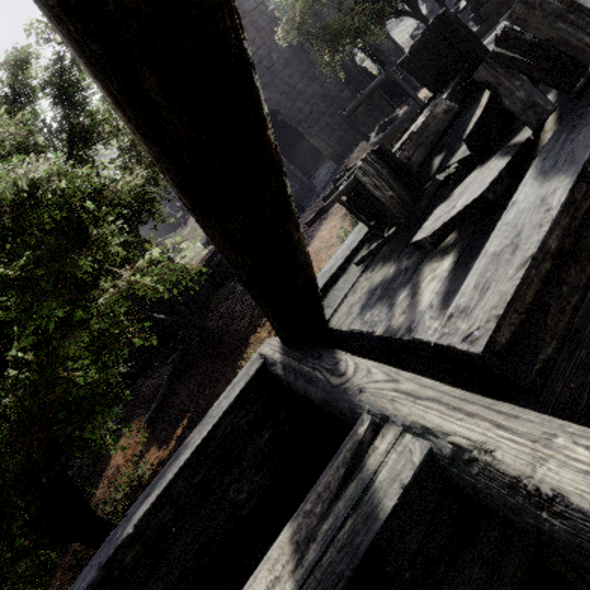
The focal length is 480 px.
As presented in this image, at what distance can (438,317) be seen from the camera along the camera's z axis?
286 centimetres

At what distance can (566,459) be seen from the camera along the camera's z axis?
154 cm

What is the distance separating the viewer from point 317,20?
21091 millimetres

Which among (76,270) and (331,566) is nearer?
(331,566)

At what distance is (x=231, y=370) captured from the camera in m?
11.6

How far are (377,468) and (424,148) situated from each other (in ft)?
9.48

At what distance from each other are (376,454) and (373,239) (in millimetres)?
2649

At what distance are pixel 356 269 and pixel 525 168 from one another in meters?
1.75

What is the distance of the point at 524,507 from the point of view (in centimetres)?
165

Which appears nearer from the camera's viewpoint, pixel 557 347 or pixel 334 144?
pixel 557 347

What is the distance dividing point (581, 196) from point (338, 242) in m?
9.16

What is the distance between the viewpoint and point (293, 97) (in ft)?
63.5

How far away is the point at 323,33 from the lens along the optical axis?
13471 mm

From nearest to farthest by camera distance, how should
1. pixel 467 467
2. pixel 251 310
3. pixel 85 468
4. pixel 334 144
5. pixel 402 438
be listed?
pixel 467 467
pixel 402 438
pixel 251 310
pixel 85 468
pixel 334 144

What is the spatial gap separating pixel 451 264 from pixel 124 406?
13685mm

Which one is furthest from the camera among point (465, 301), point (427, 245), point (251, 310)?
point (251, 310)

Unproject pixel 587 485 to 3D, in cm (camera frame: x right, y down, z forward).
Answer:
(86, 55, 144)

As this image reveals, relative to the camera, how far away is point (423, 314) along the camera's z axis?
9.92 ft

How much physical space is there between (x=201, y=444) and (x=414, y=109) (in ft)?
38.2

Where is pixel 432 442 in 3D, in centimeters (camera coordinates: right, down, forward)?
(59, 61, 211)

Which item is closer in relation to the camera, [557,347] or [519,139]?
[557,347]

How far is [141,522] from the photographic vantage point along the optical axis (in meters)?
4.20

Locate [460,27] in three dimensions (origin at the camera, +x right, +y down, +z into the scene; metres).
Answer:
(1.79, -2.88, 4.71)
